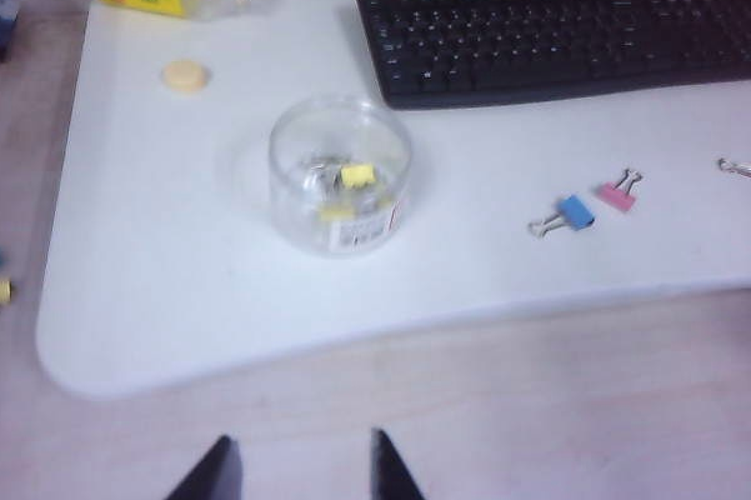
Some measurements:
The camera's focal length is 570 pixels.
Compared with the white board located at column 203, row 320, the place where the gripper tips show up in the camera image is lower.
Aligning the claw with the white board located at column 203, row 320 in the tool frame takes 94 mm left and 151 mm down.
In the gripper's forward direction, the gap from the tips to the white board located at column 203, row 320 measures 222 mm.
